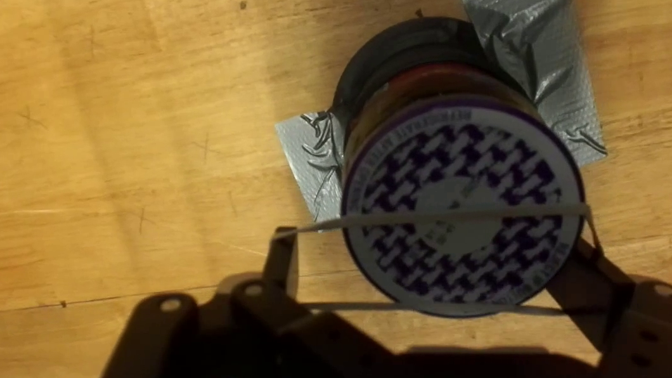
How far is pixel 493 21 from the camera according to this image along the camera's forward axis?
0.231 meters

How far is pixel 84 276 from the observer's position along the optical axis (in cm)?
31.6

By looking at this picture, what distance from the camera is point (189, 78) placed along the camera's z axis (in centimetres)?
26.1

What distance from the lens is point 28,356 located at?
0.346m

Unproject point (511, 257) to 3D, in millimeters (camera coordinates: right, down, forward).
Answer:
(50, 20, 133)

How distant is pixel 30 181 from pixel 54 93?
0.062m

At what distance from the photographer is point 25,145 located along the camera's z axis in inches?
11.30

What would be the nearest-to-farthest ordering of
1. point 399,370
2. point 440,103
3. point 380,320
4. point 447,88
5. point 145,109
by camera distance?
point 399,370, point 440,103, point 447,88, point 145,109, point 380,320

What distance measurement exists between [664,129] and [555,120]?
0.055m

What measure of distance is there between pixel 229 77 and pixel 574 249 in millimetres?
195

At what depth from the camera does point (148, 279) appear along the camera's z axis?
31.0cm

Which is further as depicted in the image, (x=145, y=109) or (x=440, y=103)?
(x=145, y=109)

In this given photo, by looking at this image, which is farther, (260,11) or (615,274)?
(260,11)

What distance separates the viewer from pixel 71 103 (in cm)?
27.4

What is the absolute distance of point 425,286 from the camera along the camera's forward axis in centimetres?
13.7

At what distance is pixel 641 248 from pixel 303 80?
8.36 inches

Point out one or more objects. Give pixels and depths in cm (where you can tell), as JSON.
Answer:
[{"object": "strand", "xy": [523, 211]}, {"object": "lid", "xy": [463, 157], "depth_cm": 12.3}, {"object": "rubber band", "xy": [402, 219]}]

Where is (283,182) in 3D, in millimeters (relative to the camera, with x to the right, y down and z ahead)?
(-31, -4, 276)
